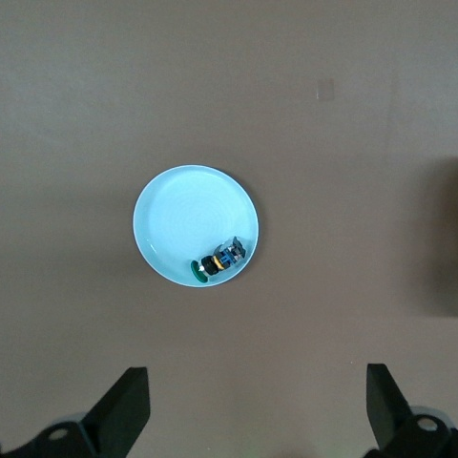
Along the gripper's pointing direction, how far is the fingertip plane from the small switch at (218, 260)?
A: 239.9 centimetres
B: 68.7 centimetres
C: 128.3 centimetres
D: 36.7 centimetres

D

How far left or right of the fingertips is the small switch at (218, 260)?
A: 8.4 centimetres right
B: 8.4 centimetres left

B

